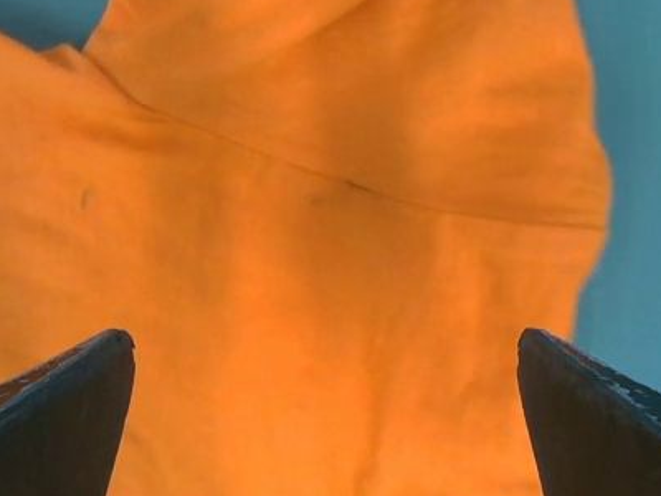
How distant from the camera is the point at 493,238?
20.2 centimetres

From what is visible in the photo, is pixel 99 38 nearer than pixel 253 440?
Yes

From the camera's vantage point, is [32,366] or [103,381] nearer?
[103,381]

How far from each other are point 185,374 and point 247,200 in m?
0.06

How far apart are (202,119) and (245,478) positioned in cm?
12.1

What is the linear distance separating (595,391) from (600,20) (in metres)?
0.14

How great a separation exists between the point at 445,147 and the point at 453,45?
3.1cm

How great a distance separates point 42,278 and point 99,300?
0.02 metres

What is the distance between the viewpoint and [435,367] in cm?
21.0

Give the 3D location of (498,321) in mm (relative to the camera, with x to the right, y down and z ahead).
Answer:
(53, 23, 204)

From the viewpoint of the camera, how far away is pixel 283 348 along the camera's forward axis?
212mm

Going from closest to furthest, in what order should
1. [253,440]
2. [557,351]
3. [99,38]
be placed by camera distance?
[557,351]
[99,38]
[253,440]

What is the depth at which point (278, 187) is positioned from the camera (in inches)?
8.06

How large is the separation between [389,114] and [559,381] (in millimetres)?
106

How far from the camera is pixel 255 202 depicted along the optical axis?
20.5cm

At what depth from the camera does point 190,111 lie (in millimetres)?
200

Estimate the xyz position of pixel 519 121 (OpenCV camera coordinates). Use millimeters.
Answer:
(58, -39, 198)

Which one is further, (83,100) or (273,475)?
(273,475)

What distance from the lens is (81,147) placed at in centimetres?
20.2

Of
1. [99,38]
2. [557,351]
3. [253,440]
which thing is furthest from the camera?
[253,440]

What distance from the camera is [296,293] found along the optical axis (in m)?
0.21

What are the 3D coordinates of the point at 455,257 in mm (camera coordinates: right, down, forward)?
(39, 3, 204)

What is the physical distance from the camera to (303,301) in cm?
21.0
